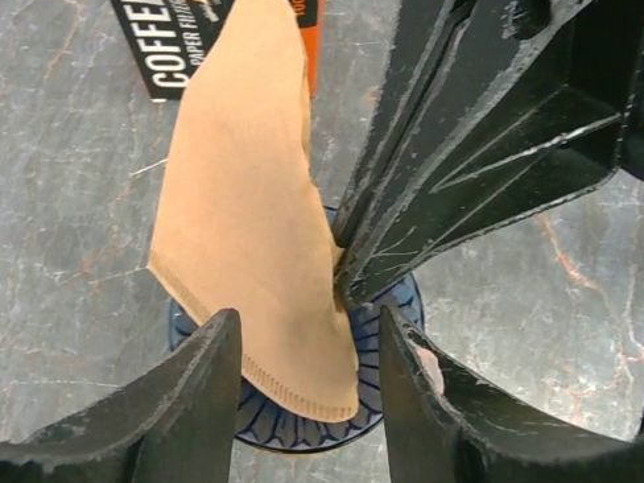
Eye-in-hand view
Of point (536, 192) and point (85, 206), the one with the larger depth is point (85, 206).
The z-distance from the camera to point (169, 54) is 406 millimetres.
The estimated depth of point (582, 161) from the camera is 153 millimetres.
